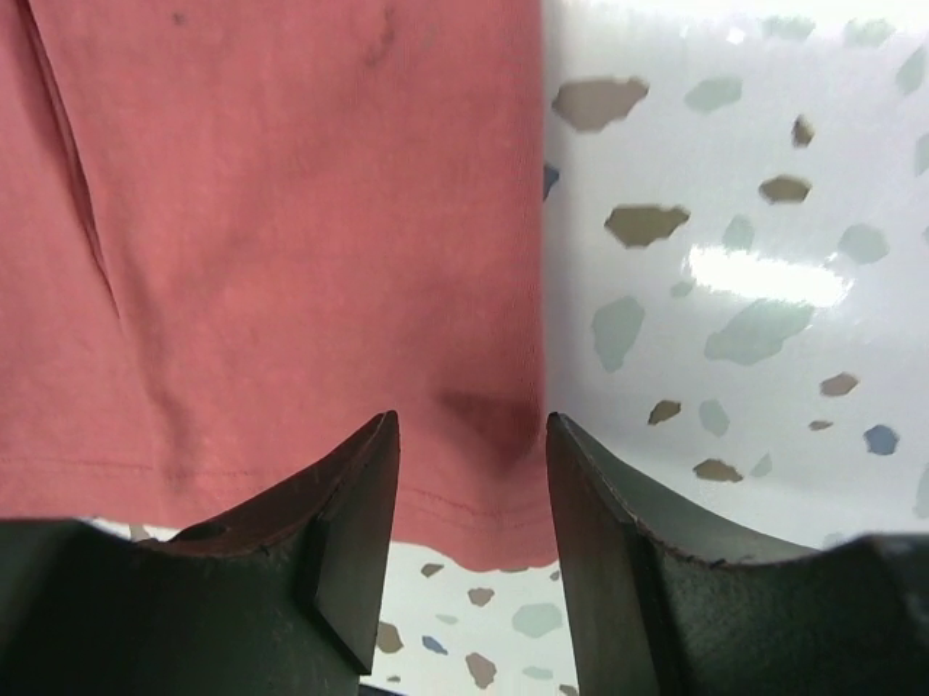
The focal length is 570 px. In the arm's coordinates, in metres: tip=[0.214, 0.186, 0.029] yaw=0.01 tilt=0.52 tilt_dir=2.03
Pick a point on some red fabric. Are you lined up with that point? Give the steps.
Red fabric: at (269, 210)
Spot straight below the gripper: (483, 401)
Gap right in the image ≈ -0.059 m
Gap up in the image ≈ 0.051 m
Image right, in the arm's axes = (cos(yaw), sin(yaw)) = (cos(0.01), sin(0.01)) = (1.000, 0.010)
Image up, in the arm's axes = (-sin(yaw), cos(yaw)) = (-0.010, 1.000)
Move = gap right × image right + gap up × image up = -0.059 × (1.000, 0.010) + 0.051 × (-0.010, 1.000) = (-0.060, 0.050) m
Goal = tip + move = (0.214, 0.186) + (-0.060, 0.050) = (0.154, 0.236) m
Distance to move = √((-0.060)² + 0.050²) = 0.078 m
Lined up (within 0.02 m)? 0.078 ≥ 0.02, so no
